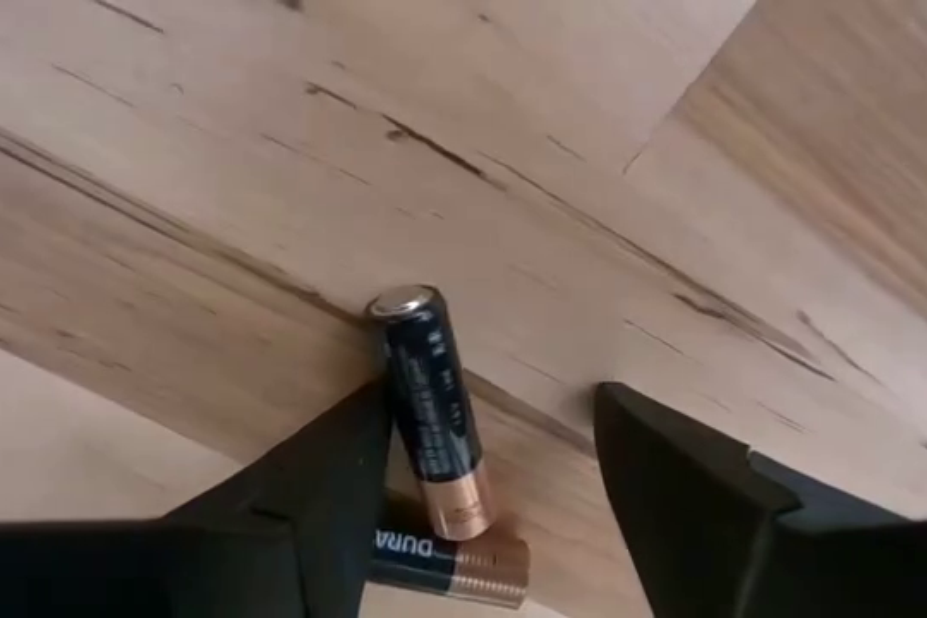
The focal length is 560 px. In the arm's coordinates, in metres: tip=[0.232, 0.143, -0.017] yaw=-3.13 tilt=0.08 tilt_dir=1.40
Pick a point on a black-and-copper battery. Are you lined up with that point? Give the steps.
Black-and-copper battery: at (435, 412)
Spot straight below the gripper: (500, 403)
Gap right in the picture ≈ -0.013 m
Gap up in the picture ≈ 0.007 m
Picture right, in the arm's axes = (cos(yaw), sin(yaw)) = (cos(-3.13), sin(-3.13)) = (-1.000, -0.012)
Picture up, in the arm's axes = (-sin(yaw), cos(yaw)) = (0.012, -1.000)
Move = gap right * picture right + gap up * picture up = -0.013 * (-1.000, -0.012) + 0.007 * (0.012, -1.000) = (0.013, -0.007) m
Goal = tip + move = (0.232, 0.143) + (0.013, -0.007) = (0.245, 0.136) m
Length of the move = sqrt(0.013^2 + (-0.007)^2) = 0.015 m
Lined up (within 0.02 m)? 0.015 < 0.02, so yes
